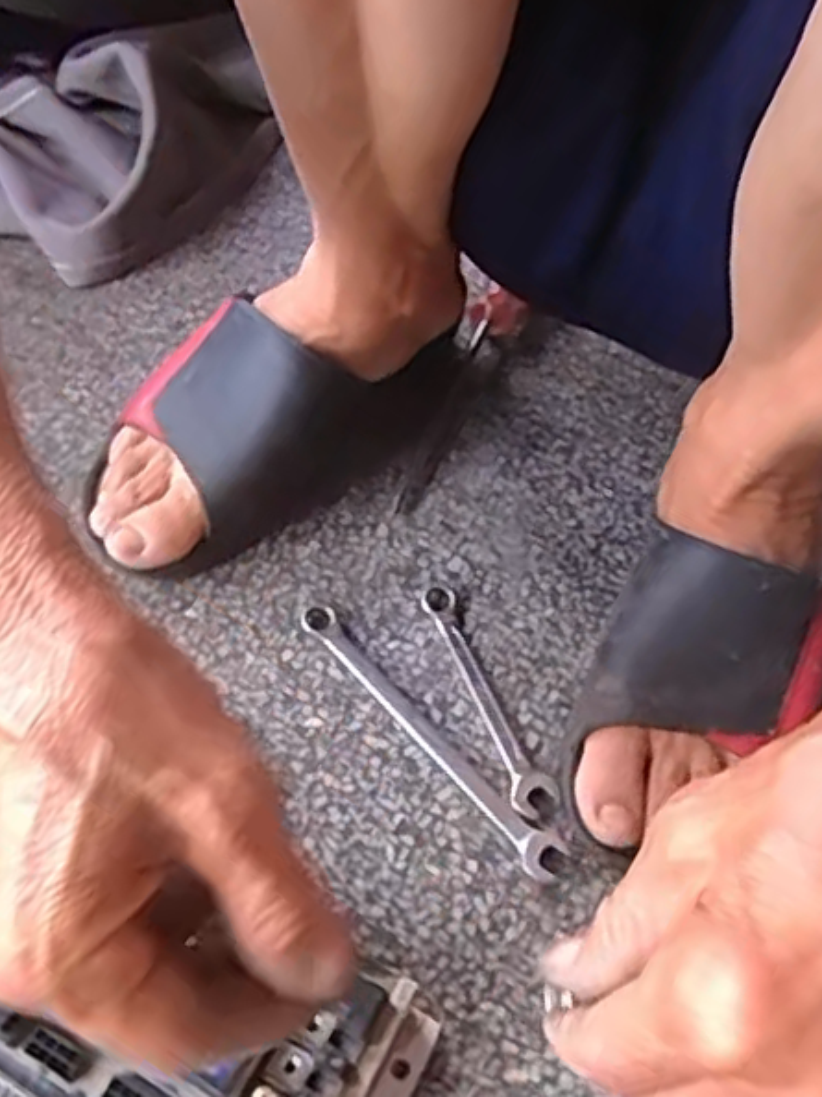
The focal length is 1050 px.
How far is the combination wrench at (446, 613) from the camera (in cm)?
45.6
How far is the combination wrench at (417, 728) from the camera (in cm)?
44.3
